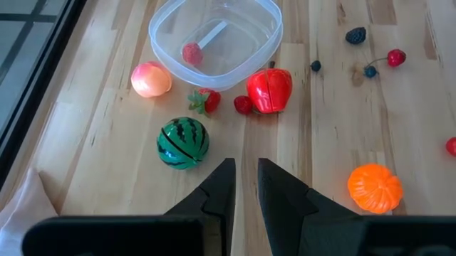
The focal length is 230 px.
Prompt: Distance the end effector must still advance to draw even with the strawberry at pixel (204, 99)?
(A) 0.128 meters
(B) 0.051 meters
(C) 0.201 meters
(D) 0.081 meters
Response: C

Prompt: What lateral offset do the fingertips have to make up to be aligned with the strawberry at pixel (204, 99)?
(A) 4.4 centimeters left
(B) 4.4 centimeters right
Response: A

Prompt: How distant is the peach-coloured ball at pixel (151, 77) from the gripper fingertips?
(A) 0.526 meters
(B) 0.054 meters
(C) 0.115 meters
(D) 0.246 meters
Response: D

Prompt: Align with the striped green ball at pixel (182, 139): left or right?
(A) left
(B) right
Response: A

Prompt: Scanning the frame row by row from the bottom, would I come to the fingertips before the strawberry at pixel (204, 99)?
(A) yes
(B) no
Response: A

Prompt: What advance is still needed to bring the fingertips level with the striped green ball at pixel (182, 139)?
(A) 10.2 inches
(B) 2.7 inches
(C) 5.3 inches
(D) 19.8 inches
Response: C

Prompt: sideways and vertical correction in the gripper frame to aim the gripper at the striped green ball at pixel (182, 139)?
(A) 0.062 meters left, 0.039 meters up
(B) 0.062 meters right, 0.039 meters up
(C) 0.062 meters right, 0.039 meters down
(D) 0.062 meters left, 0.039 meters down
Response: D

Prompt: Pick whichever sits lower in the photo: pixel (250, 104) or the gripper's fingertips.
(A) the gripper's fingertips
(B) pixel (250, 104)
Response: A

